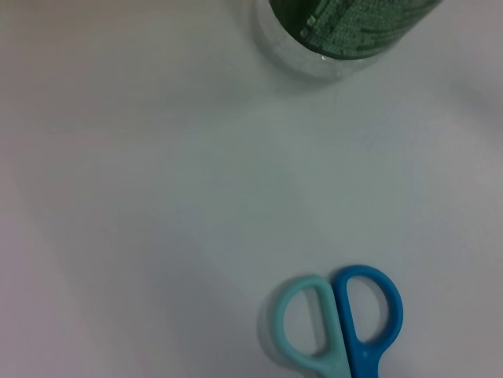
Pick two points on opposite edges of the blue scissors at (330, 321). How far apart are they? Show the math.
True size ≈ 5.2 cm
Endpoints: (271, 321), (402, 321)
Apparent size = 402 - 271 = 131 px
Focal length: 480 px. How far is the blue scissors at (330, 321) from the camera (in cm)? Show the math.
Depth = focal length * true size / apparent size = 480 * 5.2 / 131 = 19.1 cm
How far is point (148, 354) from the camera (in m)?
0.180
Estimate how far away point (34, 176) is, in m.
0.182
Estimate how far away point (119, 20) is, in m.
0.193
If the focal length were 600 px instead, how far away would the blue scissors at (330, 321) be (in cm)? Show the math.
Depth = focal length * true size / apparent size = 600 * 5.2 / 131 = 23.8 cm
